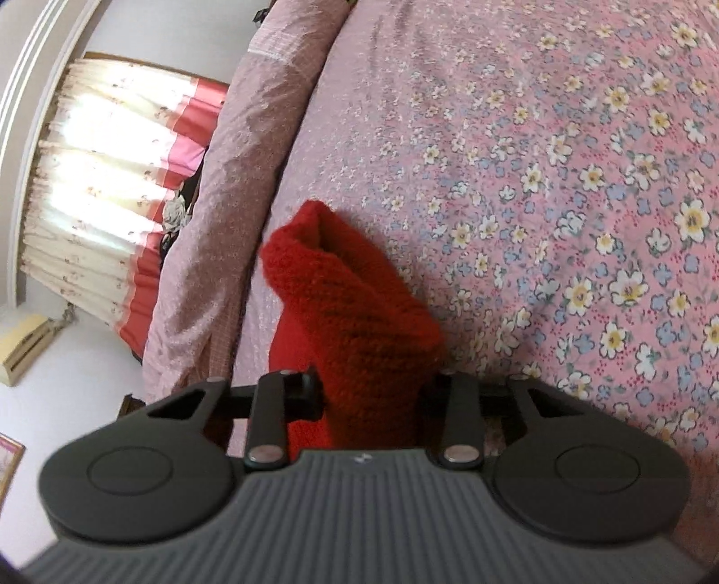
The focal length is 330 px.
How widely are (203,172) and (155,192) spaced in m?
2.179

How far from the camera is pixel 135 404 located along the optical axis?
5.768 ft

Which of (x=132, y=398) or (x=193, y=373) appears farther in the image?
(x=132, y=398)

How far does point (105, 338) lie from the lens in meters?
2.248

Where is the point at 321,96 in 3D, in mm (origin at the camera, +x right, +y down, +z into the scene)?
(-73, -314, 514)

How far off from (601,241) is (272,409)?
0.346ft

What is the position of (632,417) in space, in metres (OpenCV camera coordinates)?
(0.075, 0.039, 0.065)

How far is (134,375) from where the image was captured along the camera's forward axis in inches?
81.94

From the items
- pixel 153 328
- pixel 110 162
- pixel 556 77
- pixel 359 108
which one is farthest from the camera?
pixel 110 162

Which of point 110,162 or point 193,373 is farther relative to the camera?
point 110,162

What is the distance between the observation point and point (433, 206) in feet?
0.544

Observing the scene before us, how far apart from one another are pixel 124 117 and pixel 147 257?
1.169 meters

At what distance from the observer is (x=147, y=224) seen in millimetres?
2337

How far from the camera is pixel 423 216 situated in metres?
0.172

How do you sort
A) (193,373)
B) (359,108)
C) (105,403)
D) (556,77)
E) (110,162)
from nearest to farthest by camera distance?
1. (556,77)
2. (359,108)
3. (193,373)
4. (105,403)
5. (110,162)

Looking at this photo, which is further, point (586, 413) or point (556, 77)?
point (556, 77)

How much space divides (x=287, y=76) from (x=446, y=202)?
0.586 metres

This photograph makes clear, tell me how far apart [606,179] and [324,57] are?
2.249ft

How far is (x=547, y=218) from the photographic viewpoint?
4.13 inches

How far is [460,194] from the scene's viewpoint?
150 mm

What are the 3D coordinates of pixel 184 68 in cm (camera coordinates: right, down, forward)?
(-144.4, -168.8, 201.5)

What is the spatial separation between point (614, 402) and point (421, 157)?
15.9cm

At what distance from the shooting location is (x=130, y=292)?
88.43 inches
